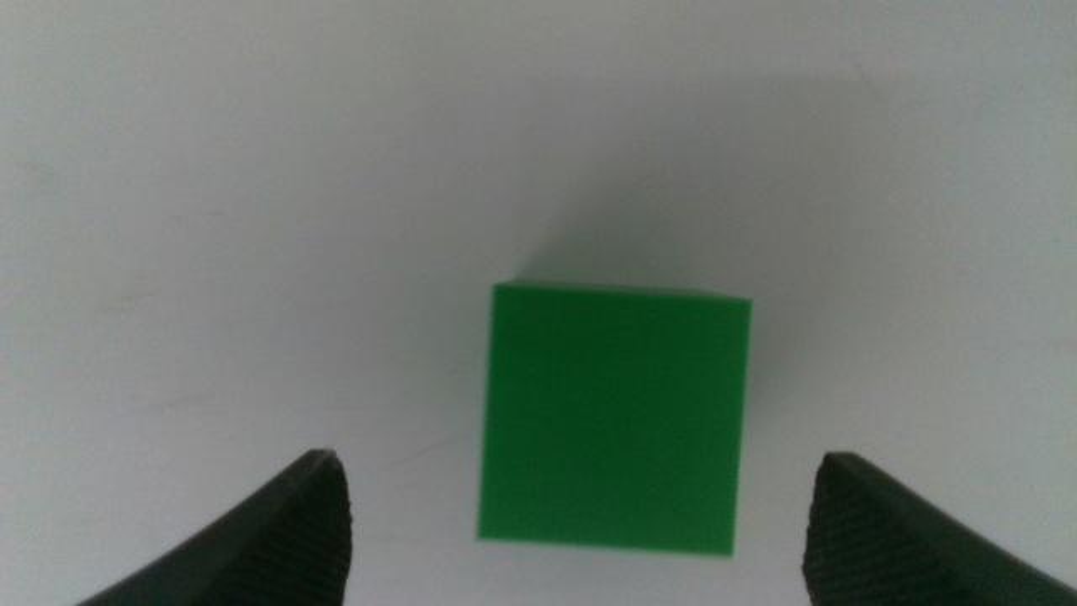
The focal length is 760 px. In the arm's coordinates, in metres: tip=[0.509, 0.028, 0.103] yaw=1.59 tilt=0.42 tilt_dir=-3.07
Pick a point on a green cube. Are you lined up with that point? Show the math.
Green cube: at (611, 455)
Where the gripper would land: (571, 488)
Error right in the picture: about 0.007 m
Error up in the picture: about 0.006 m
Picture right, in the arm's axes = (cos(yaw), sin(yaw)) = (cos(1.59), sin(1.59)) = (-0.019, 1.000)
Picture up, in the arm's axes = (-sin(yaw), cos(yaw)) = (-1.000, -0.019)
Move = error right * picture right + error up * picture up = 0.007 * (-0.019, 1.000) + 0.006 * (-1.000, -0.019) = (-0.006, 0.007) m
Goal = tip + move = (0.509, 0.028) + (-0.006, 0.007) = (0.503, 0.035) m
Distance to move = sqrt((-0.006)^2 + 0.007^2) = 0.009 m
Lined up (within 0.02 m)? 0.009 < 0.02, so yes
